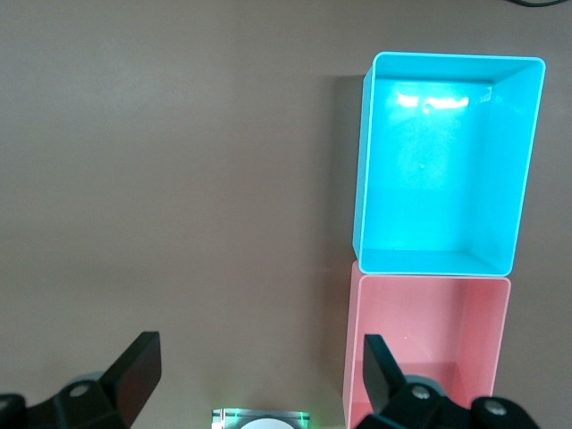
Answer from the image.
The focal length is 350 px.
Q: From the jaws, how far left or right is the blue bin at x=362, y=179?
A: Right 12.8 centimeters.
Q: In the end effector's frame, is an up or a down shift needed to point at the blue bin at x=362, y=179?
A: Up.
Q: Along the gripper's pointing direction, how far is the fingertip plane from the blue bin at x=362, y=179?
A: Approximately 37.9 centimeters.
